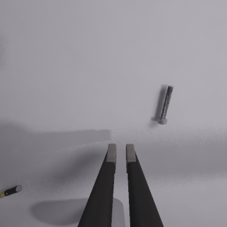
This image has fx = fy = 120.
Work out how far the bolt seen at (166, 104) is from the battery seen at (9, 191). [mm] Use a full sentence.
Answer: The estimated distance from the battery seen at (9, 191) to the bolt seen at (166, 104) is 286 millimeters.
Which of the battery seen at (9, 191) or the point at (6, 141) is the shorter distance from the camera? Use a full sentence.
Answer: Depth-wise, of the battery seen at (9, 191) and the point at (6, 141), the nearer is the point at (6, 141).
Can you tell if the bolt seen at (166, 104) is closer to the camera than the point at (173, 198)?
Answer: Yes.
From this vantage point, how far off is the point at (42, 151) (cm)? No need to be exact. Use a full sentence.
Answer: Looking through the camera, the point at (42, 151) is about 18 centimeters away.
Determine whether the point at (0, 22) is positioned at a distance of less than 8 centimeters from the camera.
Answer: No.
